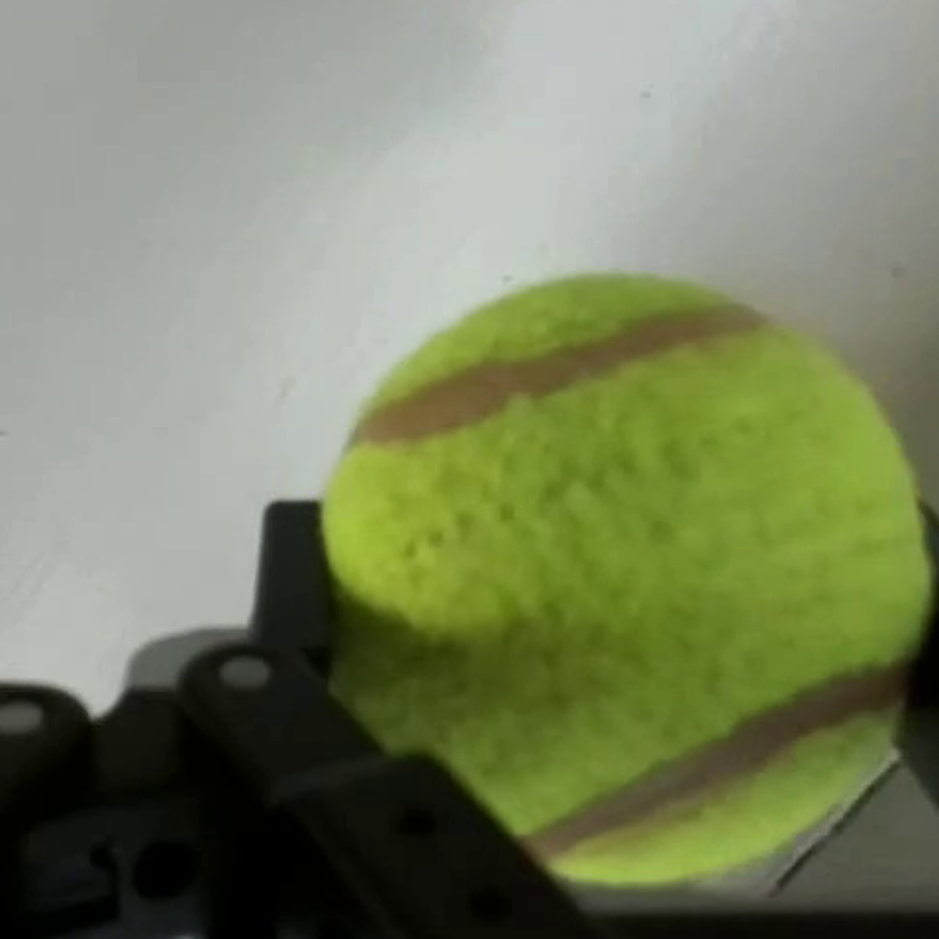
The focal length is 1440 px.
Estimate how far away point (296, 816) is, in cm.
9.7
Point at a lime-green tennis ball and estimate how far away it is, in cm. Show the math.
Location: (638, 555)
Opposite edges: (384, 380), (885, 758)
Apparent size = √((885 − 384)² + (758 − 380)²) = 628 px
Real size ≈ 6.4 cm
Depth = focal length × real size / apparent size = 1440 × 6.4 / 628 = 14.7 cm
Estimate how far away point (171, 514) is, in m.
0.350
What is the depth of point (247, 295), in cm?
32.9
